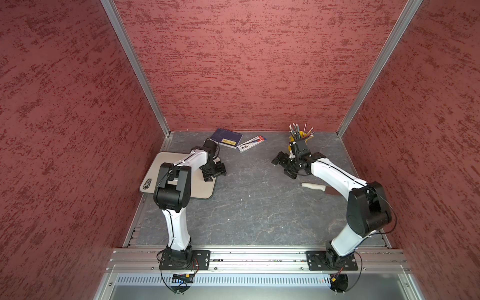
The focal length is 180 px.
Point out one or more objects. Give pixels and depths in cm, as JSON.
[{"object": "white red pen package", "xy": [255, 141], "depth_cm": 116.2}]
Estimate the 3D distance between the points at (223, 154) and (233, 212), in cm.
36.3
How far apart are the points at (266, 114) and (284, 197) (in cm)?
52.5
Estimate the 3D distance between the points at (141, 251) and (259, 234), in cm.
51.8
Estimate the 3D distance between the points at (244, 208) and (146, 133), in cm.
68.7
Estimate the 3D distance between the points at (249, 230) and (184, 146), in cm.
64.4
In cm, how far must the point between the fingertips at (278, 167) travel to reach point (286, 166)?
11.0
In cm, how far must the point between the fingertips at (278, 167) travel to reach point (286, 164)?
11.3
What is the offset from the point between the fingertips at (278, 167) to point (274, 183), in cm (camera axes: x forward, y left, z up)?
6.7, 0.8, -9.4
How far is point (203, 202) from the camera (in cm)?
91.6
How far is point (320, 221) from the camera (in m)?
0.865
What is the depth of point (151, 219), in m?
0.864
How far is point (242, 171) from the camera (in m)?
1.040
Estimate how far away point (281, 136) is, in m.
1.221
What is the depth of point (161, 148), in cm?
120.0
